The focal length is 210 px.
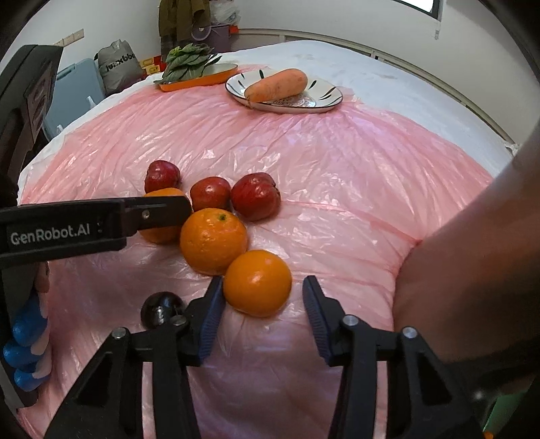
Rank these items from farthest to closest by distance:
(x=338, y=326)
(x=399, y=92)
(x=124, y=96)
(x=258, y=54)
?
(x=258, y=54)
(x=399, y=92)
(x=124, y=96)
(x=338, y=326)

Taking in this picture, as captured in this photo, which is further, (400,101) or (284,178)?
(400,101)

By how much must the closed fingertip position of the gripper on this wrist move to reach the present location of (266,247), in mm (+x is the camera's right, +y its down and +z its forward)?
(0, -24, 2)

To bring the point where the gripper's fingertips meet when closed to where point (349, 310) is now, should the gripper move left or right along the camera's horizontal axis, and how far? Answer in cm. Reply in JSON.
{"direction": "right", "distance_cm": 5.1}

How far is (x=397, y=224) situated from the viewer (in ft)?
0.486

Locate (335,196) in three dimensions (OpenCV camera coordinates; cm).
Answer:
(5.6, -2.4, 15.7)

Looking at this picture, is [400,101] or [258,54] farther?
[258,54]

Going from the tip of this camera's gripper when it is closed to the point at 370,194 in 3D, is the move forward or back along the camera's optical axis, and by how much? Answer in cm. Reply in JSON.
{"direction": "forward", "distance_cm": 3.0}

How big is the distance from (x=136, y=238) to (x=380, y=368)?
0.190 m

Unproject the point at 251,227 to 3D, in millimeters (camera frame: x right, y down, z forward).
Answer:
(-9, 0, 139)

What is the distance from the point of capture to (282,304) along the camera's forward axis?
10.3 cm

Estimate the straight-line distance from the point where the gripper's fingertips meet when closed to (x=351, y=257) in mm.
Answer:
60

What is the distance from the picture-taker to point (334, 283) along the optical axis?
12.1cm

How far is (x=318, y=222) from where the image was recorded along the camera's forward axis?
5.67 inches

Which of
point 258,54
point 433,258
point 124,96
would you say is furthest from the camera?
point 258,54

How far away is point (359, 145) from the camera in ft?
0.646

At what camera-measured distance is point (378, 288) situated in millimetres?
125

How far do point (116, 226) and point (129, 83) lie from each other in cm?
161.6

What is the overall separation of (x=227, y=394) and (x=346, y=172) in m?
0.188

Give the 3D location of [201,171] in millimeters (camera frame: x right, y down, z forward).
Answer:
(-53, -46, 165)

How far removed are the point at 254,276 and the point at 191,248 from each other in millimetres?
41

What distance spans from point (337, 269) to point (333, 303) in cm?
4.0

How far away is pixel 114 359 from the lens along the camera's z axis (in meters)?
0.046

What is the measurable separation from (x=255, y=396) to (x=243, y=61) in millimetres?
592

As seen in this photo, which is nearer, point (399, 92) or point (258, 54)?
point (399, 92)

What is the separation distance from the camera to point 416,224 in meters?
0.151

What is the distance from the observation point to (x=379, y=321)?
0.114 meters
